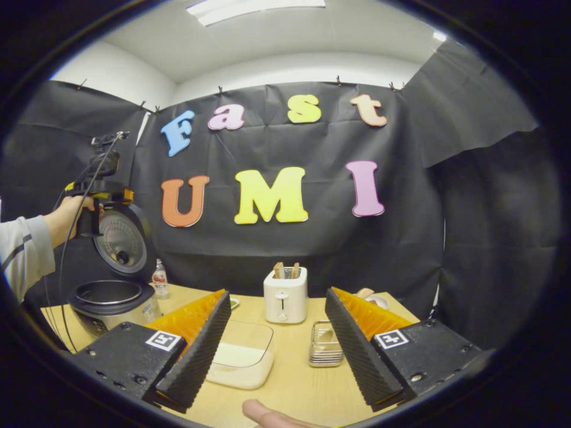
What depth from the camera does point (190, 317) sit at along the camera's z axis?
90 mm

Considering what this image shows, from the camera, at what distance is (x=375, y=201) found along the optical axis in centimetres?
79.9

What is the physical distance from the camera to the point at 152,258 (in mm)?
385

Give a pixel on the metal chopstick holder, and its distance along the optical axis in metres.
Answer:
(326, 345), 0.267 metres

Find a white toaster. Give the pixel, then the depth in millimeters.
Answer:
(285, 295), 476 millimeters

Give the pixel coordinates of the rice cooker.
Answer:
[111,297]

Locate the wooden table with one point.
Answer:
[298, 380]

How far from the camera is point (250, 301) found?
66.1 cm

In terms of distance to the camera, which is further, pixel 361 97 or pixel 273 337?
pixel 361 97

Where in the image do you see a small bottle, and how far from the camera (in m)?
[160, 279], 0.583 m

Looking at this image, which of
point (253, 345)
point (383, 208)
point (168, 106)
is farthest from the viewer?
point (168, 106)

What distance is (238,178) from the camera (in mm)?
908

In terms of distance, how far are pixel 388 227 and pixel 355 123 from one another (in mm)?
629

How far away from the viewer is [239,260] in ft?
2.775

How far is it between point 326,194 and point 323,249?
0.921 ft

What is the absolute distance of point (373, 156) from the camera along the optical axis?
0.821 meters

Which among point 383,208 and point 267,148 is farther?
point 267,148

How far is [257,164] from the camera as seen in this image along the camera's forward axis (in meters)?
0.912

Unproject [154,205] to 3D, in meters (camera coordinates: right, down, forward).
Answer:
(-0.739, -0.061, 0.887)

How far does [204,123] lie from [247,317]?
3.759 feet

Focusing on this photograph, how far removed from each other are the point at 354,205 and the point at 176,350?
852 mm

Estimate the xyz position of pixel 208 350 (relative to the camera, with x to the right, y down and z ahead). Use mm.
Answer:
(-41, 86, 72)
